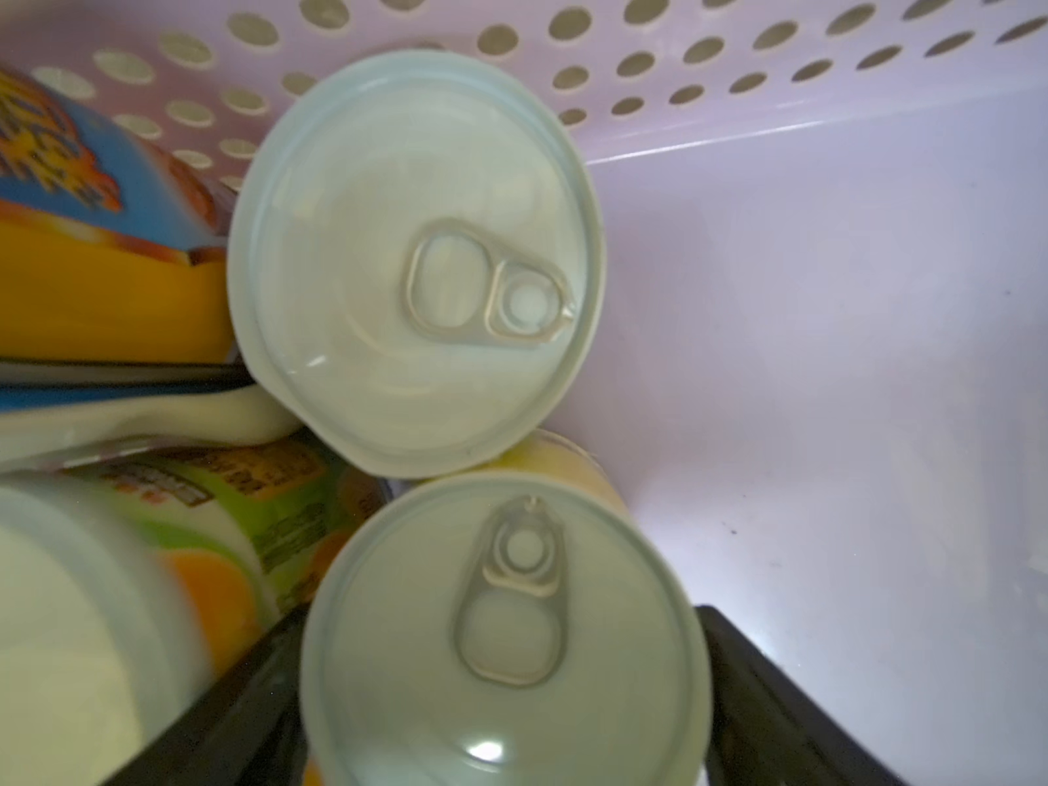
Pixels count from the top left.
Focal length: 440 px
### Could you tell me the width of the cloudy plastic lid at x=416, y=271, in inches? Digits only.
2.9

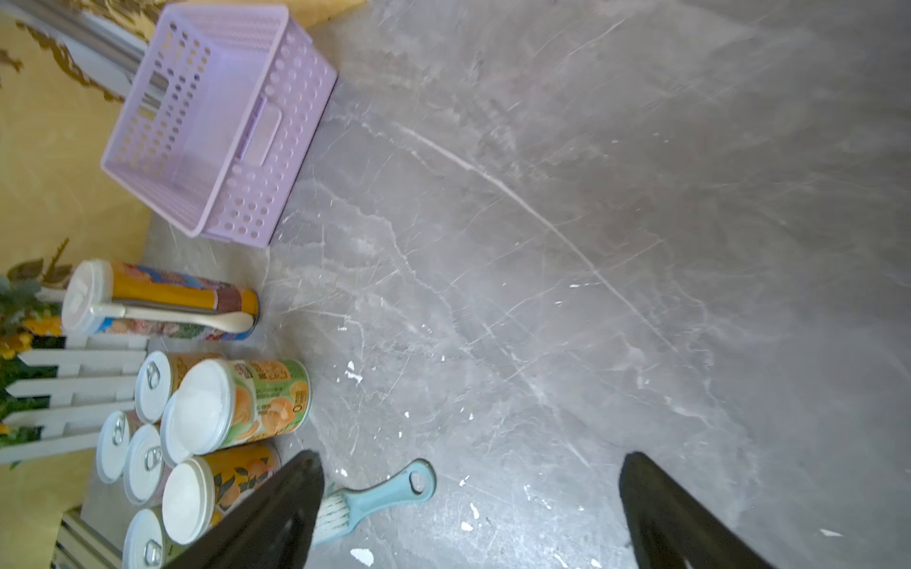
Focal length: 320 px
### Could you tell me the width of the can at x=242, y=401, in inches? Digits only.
2.9

